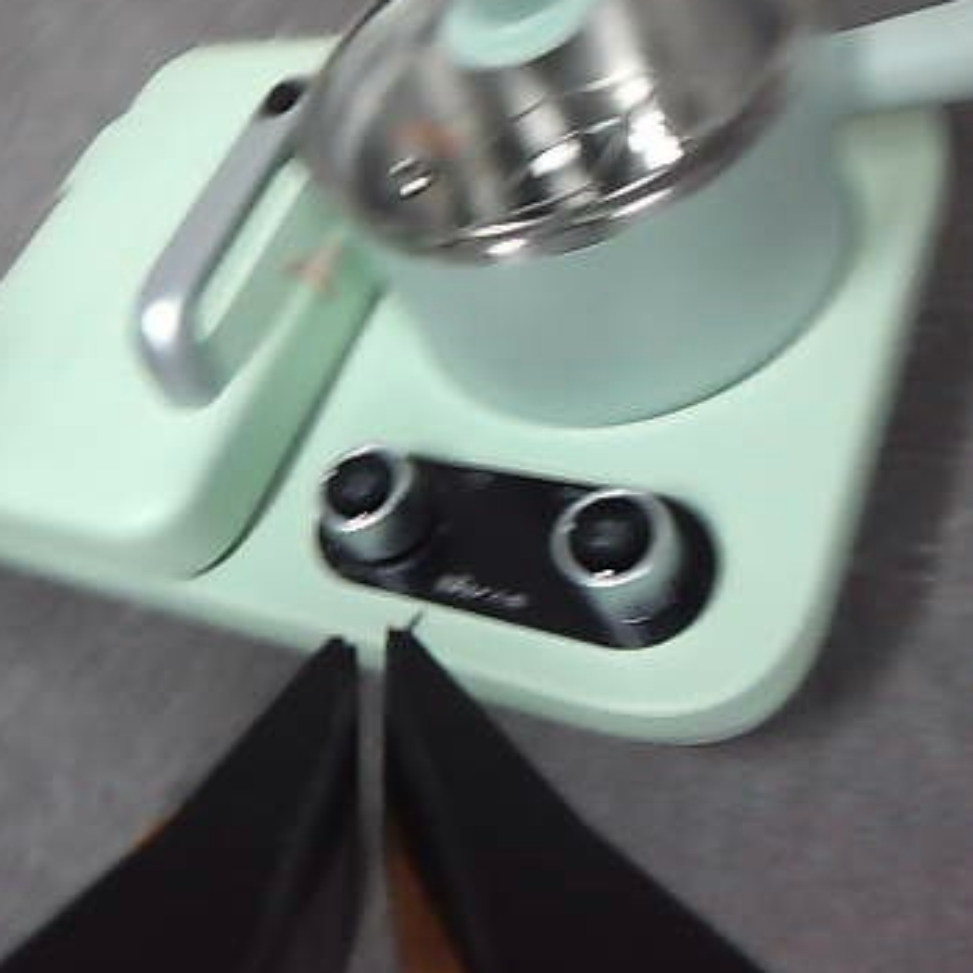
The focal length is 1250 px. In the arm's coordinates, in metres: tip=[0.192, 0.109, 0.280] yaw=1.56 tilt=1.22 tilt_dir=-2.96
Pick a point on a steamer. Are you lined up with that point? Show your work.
Steamer: at (649, 284)
Going straight down, the gripper lands: below the image
Offset right in the image ≈ 0.018 m
Offset up in the image ≈ 0.200 m
Image right, in the arm's axes = (cos(yaw), sin(yaw)) = (cos(1.56), sin(1.56)) = (0.011, 1.000)
Image up, in the arm's axes = (-sin(yaw), cos(yaw)) = (-1.000, 0.011)
Move = offset right * image right + offset up * image up = 0.018 * (0.011, 1.000) + 0.200 * (-1.000, 0.011) = (-0.200, 0.020) m
Goal = tip + move = (0.192, 0.109) + (-0.200, 0.020) = (-0.008, 0.129) m
Distance to move = sqrt((-0.200)^2 + 0.020^2) = 0.201 m
Lined up (within 0.02 m)? 0.201 >= 0.02, so no
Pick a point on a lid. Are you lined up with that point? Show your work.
Lid: at (565, 62)
Going straight down, the gripper lands: below the image
Offset right in the image ≈ 0.012 m
Offset up in the image ≈ 0.278 m
Image right, in the arm's axes = (cos(yaw), sin(yaw)) = (cos(1.56), sin(1.56)) = (0.011, 1.000)
Image up, in the arm's axes = (-sin(yaw), cos(yaw)) = (-1.000, 0.011)
Move = offset right * image right + offset up * image up = 0.012 * (0.011, 1.000) + 0.278 * (-1.000, 0.011) = (-0.278, 0.015) m
Goal = tip + move = (0.192, 0.109) + (-0.278, 0.015) = (-0.086, 0.124) m
Distance to move = sqrt((-0.278)^2 + 0.015^2) = 0.278 m
Lined up (within 0.02 m)? 0.278 >= 0.02, so no
